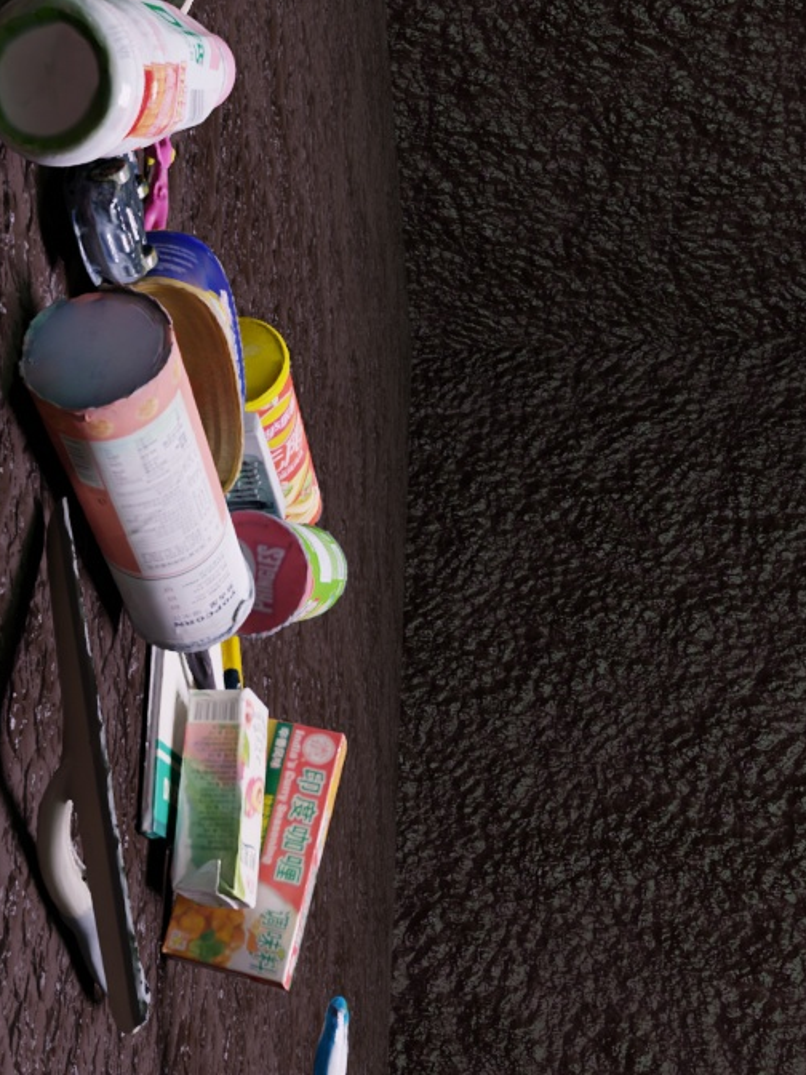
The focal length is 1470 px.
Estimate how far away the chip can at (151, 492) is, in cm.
70.6
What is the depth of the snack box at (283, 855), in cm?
90.0
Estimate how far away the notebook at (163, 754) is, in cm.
93.4
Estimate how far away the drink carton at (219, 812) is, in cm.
87.2
